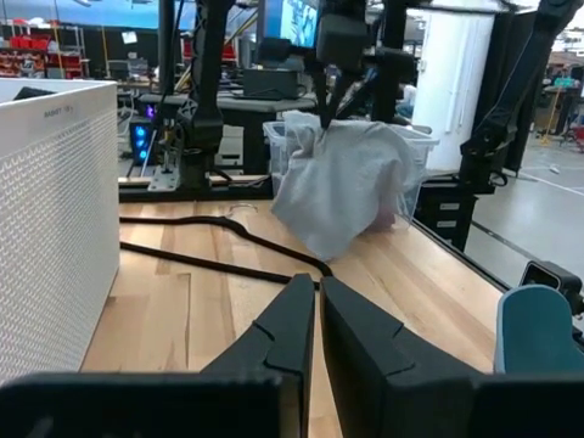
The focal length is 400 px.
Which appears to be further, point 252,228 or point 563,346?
point 252,228

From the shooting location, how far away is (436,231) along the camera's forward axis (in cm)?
85.2

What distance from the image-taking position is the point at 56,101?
0.241 m

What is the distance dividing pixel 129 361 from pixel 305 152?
367mm

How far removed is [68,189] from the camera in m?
0.272

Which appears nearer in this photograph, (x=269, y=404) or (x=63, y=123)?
(x=269, y=404)

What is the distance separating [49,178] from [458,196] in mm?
772

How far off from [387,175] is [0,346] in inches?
20.22

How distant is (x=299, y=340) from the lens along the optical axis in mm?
69

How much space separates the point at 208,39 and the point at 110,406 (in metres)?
0.668

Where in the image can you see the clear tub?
(290, 135)

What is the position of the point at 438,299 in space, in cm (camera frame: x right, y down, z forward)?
(16.9, 9.3, 45.7)

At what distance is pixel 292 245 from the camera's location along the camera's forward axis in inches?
22.50

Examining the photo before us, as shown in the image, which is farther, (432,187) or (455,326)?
(432,187)

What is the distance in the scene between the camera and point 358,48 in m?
0.446

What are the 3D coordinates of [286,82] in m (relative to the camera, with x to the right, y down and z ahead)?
(-0.018, -0.420, 1.212)

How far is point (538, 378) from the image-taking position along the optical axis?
3.6 cm

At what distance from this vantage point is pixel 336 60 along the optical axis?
1.500ft
